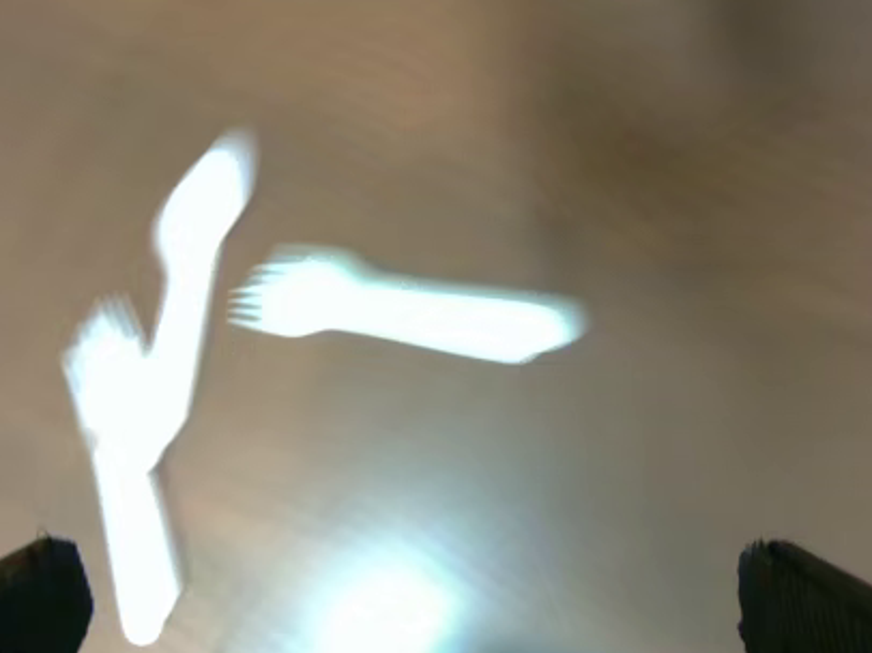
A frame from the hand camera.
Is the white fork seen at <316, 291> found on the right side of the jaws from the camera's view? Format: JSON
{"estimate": false}
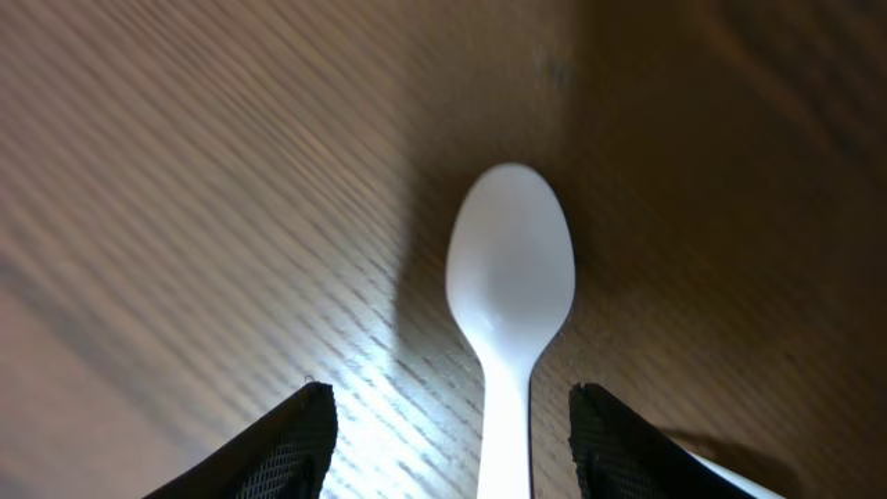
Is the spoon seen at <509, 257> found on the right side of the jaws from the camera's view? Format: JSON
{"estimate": true}
